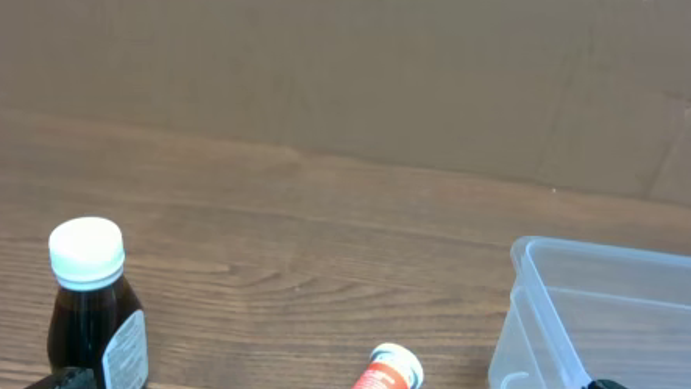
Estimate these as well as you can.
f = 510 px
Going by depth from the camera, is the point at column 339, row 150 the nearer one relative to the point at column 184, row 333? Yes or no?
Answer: No
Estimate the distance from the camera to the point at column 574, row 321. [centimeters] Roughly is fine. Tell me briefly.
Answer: Close to 31 cm.
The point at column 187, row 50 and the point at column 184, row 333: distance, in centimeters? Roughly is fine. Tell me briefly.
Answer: They're about 36 cm apart.
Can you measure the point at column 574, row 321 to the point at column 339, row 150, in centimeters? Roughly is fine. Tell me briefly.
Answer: Looks like 37 cm.
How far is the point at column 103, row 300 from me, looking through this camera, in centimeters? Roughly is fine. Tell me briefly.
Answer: About 22 cm.
